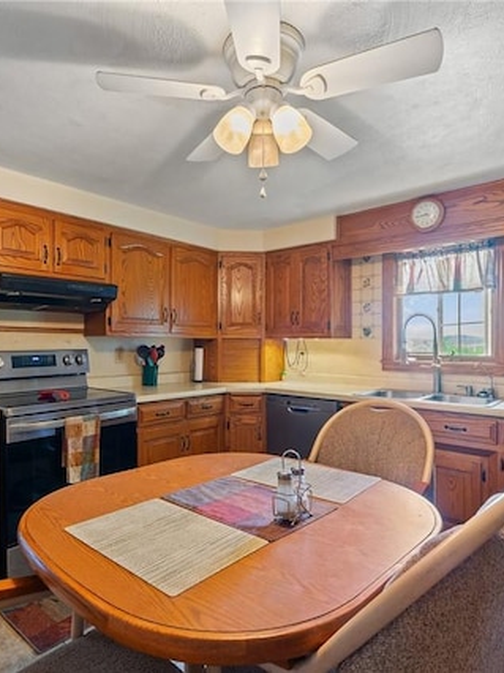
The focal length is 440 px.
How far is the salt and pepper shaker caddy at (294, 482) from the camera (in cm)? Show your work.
Endpoints: (292, 449), (291, 525)
True size ≈ 21.2 cm
Size in pixels = √((292 - 291)² + (525 - 449)²) = 76 px
Distance from the camera = focal length · true size / size in pixels = 440 · 21.2 / 76 = 122.7 cm
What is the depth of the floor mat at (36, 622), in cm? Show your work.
Endpoints: (13, 630), (70, 612)
True size ≈ 27.0 cm
Size in pixels = √((70 - 13)² + (630 - 612)²) = 60 px
Distance from the camera = focal length · true size / size in pixels = 440 · 27.0 / 60 = 198.0 cm
